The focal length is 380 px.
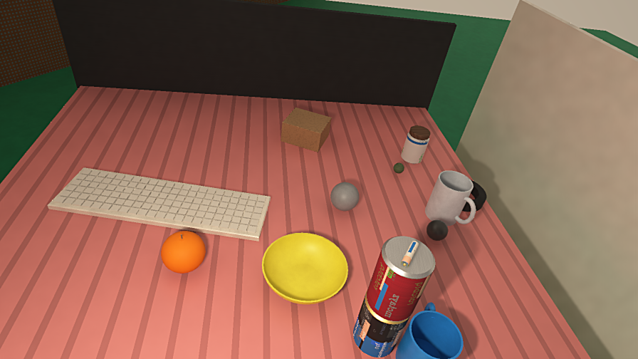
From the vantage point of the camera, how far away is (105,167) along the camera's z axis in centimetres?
91.1

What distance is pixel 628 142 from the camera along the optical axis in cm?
83.1

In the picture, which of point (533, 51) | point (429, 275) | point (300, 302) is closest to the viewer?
point (429, 275)

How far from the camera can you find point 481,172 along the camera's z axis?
1363 millimetres

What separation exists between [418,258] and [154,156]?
726 mm

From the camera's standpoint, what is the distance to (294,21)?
113.8 cm

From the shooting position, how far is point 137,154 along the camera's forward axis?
0.961m

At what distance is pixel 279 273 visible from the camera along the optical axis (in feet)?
2.398

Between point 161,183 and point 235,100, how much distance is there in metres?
0.469

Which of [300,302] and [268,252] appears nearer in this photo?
[300,302]

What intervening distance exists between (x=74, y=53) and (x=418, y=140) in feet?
3.356

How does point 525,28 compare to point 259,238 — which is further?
point 525,28

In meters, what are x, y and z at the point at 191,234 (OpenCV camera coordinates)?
(-0.231, 0.100, 0.698)

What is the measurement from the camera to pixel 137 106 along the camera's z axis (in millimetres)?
1138

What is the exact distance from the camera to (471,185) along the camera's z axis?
0.871 meters

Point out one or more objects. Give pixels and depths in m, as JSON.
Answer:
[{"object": "ball", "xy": [437, 230], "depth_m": 0.832}, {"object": "battery", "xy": [409, 253], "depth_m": 0.508}, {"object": "mug", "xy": [450, 199], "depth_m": 0.856}]

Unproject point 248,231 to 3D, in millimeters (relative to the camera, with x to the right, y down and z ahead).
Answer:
(-144, 106, 789)

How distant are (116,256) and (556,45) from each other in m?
1.184
